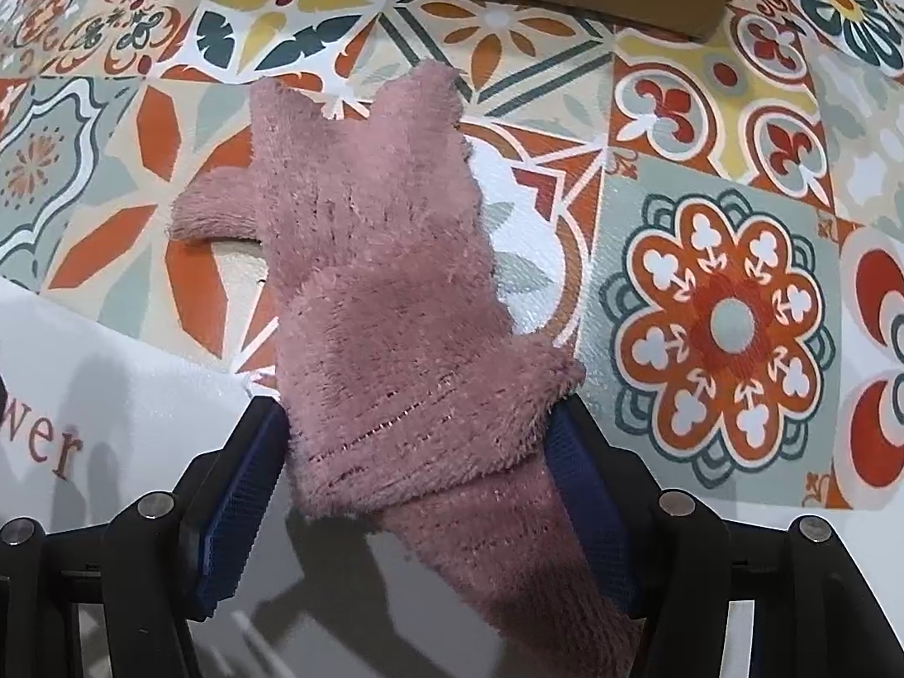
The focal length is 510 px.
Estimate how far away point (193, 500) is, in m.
0.075
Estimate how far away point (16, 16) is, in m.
0.233
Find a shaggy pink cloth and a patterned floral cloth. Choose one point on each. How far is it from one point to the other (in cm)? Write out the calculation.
Shaggy pink cloth: pixel (416, 402), depth ≈ 10.6 cm
Patterned floral cloth: pixel (793, 234), depth ≈ 13.1 cm
Offset in the image plane ≈ 12.8 cm
Depth offset = 13.1 − 10.6 = 2.5 cm
Straight-line distance = √(offset in the image plane² + depth offset²) = √(12.8² + 2.5²) = 13.0 cm
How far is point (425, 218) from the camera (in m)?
0.128
